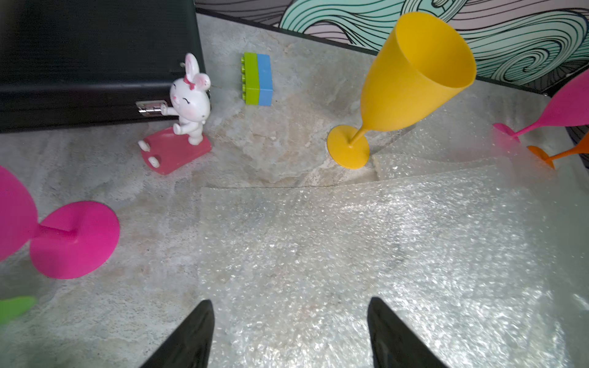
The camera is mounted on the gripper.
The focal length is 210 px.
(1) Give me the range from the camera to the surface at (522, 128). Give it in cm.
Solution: 45.2 cm
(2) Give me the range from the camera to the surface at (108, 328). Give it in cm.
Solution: 19.9 cm
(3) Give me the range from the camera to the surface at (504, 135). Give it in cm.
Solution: 42.8 cm
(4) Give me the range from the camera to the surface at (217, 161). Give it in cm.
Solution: 27.5 cm
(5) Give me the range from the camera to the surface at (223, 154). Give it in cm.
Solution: 28.0 cm
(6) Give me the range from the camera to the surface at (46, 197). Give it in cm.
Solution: 22.2 cm
